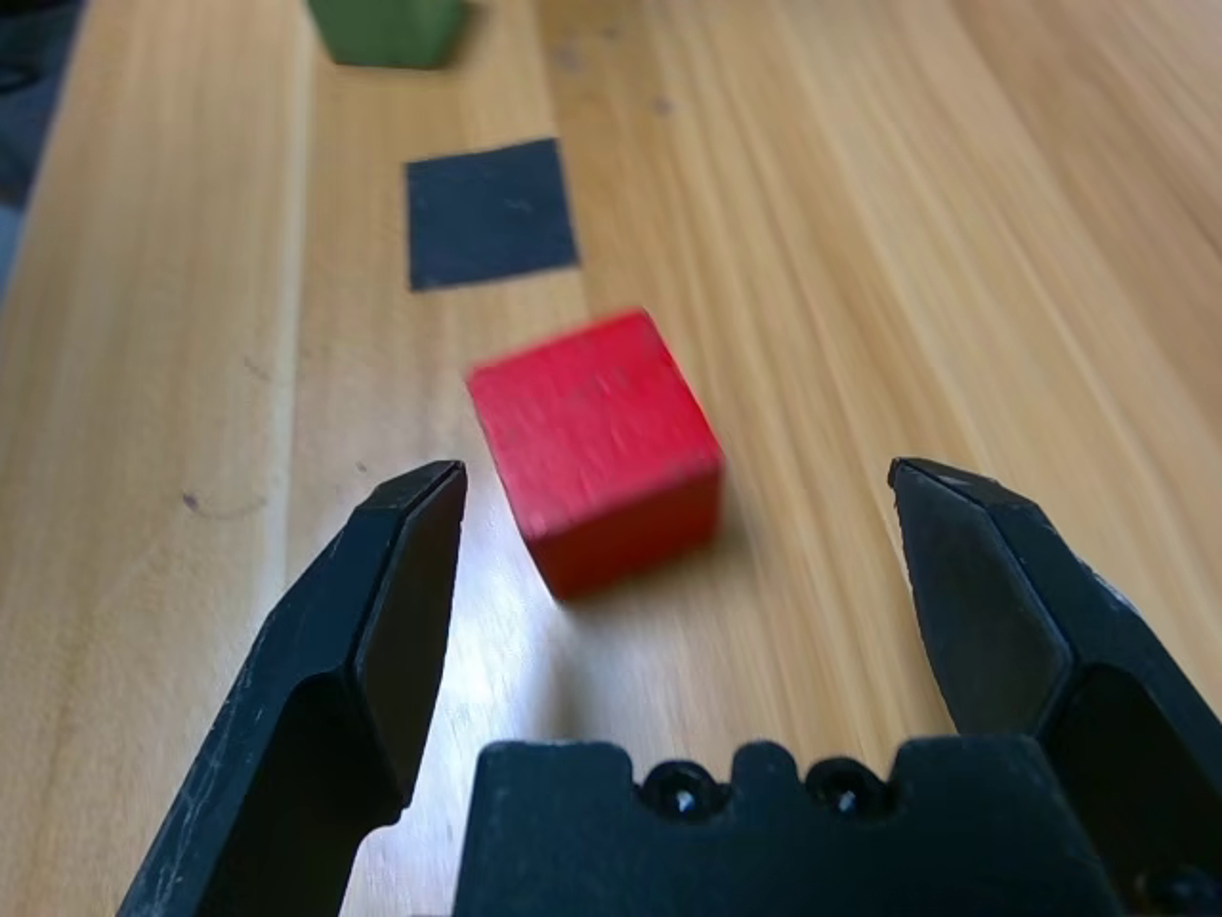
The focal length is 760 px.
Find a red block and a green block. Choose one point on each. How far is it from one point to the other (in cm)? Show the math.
Red block: at (604, 447), depth: about 14.2 cm
Green block: at (367, 33), depth: about 25.3 cm
Difference across the image: about 16.3 cm
Depth difference = 25.3 - 14.2 = 11.1 cm
Straight-line distance = sqrt(difference across the image^2 + depth difference^2) = sqrt(16.3^2 + 11.1^2) = 19.7 cm
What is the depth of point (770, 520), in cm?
17.5
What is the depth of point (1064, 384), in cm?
18.6
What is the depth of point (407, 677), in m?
0.096
